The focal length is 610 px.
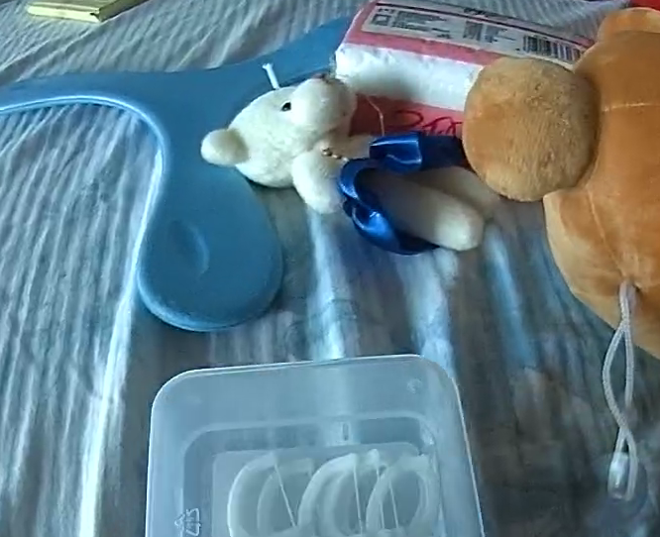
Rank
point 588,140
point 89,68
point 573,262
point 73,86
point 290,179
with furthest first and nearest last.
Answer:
point 89,68 → point 73,86 → point 290,179 → point 573,262 → point 588,140

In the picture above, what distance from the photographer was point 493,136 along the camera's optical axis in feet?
0.510

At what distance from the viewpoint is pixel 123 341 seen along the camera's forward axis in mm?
195

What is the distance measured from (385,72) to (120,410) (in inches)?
6.61

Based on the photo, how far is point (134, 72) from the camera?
1.030 ft

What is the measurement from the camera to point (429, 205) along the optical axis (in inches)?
8.49

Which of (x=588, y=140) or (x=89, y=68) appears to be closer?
(x=588, y=140)

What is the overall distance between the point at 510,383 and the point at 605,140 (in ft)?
0.276

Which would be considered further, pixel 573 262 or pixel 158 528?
pixel 573 262

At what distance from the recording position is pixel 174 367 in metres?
0.194

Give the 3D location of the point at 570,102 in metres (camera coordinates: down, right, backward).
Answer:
(-0.047, 0.062, -0.151)

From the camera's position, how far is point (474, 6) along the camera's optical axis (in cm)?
41.2

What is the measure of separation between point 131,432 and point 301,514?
9.5cm

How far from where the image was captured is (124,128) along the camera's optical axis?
0.973 feet

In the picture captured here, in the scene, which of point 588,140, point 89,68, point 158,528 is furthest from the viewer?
point 89,68

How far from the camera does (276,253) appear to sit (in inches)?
8.81

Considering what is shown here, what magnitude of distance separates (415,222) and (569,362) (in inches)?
2.83

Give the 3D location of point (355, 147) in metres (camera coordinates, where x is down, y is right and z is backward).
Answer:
(-0.046, 0.009, -0.229)

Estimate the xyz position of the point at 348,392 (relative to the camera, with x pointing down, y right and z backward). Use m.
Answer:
(0.023, 0.003, -0.111)

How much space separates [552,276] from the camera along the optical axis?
0.735 feet

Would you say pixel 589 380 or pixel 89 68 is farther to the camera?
pixel 89 68

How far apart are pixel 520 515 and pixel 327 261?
11.0 centimetres

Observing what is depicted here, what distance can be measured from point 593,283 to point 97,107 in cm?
26.6
